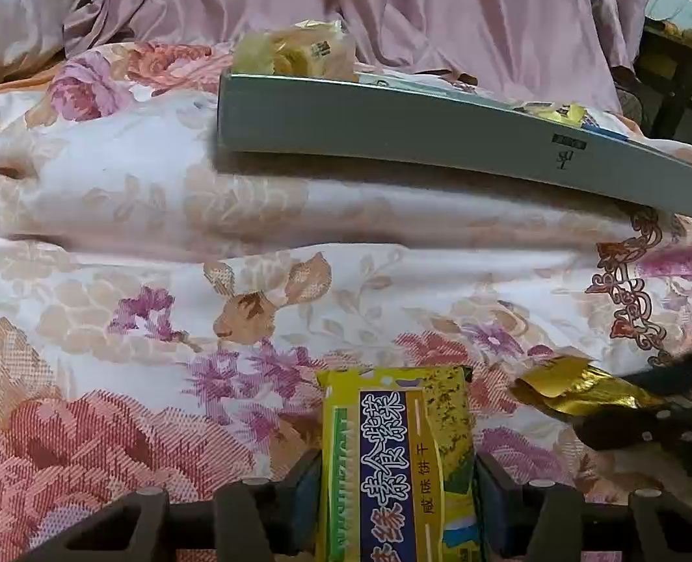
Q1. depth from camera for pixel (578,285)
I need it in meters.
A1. Pixel (578,285) sits about 0.322 m away.

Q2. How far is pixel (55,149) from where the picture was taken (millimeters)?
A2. About 225 mm.

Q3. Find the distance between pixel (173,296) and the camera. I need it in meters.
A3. About 0.226 m from the camera.

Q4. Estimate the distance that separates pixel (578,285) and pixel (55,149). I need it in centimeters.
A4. 34.8 cm

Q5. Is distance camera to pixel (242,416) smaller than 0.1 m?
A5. No.

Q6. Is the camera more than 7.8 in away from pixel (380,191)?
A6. Yes.

